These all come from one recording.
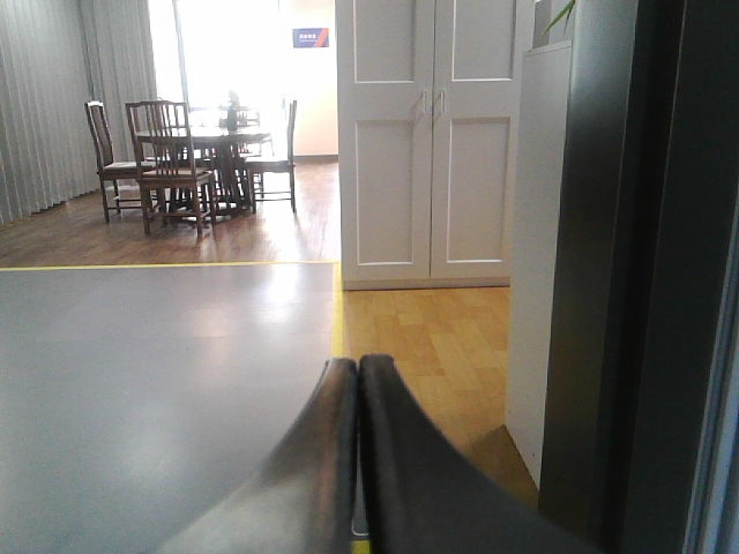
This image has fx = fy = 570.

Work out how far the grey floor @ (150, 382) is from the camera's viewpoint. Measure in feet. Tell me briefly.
Roughly 6.5 ft.
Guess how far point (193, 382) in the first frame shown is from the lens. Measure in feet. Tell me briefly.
The depth is 6.5 ft.
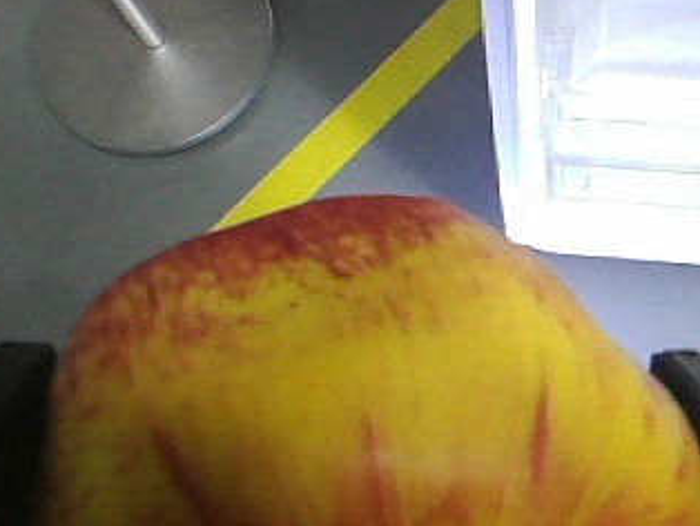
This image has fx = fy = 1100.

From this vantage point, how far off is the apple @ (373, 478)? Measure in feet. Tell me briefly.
Estimated at 0.3 ft.
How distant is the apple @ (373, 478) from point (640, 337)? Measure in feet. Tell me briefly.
Roughly 3.3 ft in a straight line.
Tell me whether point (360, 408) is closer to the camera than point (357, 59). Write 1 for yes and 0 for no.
1
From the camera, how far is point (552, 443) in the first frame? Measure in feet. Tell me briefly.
The camera is 4.1 ft from point (552, 443) in the first frame.
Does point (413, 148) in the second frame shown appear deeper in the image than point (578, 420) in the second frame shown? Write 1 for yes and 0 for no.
1
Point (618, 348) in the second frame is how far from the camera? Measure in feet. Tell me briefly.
Its depth is about 0.3 ft.
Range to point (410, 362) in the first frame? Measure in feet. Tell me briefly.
Approximately 6.8 ft.
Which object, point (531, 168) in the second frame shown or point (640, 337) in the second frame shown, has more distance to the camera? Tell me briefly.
Point (640, 337) in the second frame shown is further away.
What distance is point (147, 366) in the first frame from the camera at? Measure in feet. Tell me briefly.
Point (147, 366) in the first frame sits about 6.9 ft away.
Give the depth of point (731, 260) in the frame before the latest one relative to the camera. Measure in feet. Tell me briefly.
1.0 ft.
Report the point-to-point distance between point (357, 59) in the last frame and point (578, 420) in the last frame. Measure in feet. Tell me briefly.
It comes to 3.7 ft.
